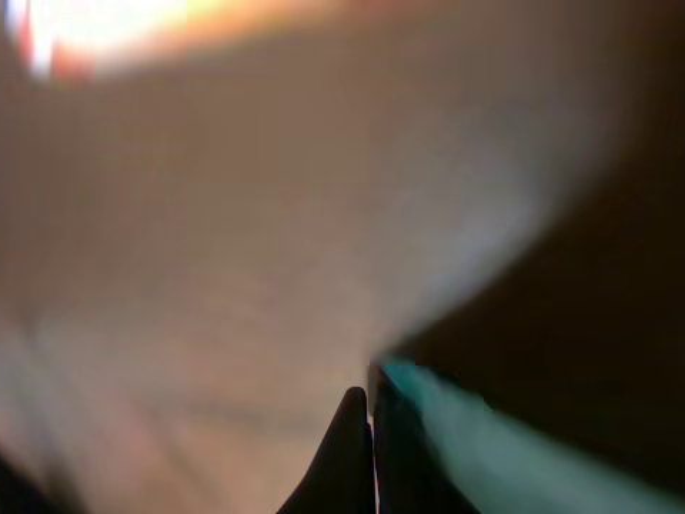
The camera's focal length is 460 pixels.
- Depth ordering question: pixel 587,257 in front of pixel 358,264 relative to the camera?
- yes
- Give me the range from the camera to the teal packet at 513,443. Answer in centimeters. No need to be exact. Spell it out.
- eight centimetres
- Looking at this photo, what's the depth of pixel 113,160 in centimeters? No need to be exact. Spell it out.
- thirteen centimetres
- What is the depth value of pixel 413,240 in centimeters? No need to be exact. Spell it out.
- eight centimetres
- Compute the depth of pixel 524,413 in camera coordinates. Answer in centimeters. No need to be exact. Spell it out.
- eight centimetres
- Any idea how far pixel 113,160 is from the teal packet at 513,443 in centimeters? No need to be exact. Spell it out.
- twelve centimetres
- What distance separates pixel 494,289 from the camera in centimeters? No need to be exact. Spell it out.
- seven centimetres
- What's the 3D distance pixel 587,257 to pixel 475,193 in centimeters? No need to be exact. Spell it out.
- two centimetres
